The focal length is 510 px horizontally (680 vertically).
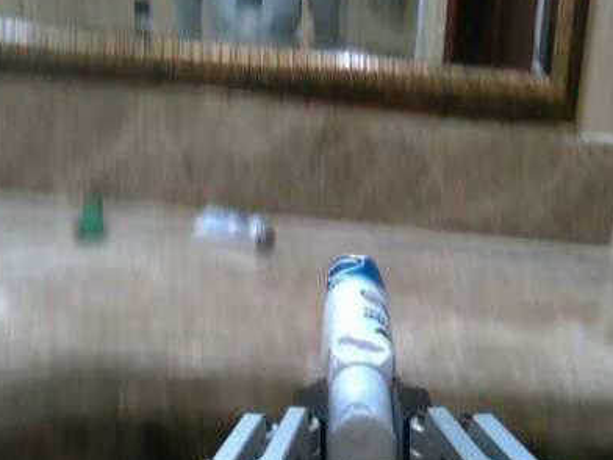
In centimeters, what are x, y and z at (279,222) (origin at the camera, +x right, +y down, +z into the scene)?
(-3.8, -0.7, 71.5)

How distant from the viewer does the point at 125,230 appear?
0.634 meters

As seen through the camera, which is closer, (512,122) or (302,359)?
(302,359)

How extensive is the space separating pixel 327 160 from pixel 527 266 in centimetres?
28.5

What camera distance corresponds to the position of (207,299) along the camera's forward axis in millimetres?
455

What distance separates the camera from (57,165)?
2.409ft

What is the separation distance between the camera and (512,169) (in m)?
0.712

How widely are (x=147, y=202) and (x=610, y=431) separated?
1.982 ft

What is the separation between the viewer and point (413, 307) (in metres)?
0.466

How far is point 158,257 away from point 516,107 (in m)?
0.494

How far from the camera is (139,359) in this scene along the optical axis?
1.175ft

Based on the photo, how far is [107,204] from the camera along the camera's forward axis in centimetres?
73.4

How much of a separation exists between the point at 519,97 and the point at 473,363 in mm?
415

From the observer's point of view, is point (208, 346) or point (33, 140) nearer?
point (208, 346)

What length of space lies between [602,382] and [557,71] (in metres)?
0.425

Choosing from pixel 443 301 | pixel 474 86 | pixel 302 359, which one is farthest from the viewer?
pixel 474 86

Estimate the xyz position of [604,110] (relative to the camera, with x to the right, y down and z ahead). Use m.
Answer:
(0.426, -0.128, 0.709)

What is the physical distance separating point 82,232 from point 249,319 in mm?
280

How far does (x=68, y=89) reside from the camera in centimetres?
72.1

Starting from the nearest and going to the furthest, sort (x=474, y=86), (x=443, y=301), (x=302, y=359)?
(x=302, y=359), (x=443, y=301), (x=474, y=86)

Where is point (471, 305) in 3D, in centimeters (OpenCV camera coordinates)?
(15.8, 5.5, 48.1)

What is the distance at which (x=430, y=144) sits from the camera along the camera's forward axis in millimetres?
712

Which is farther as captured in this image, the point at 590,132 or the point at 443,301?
the point at 590,132
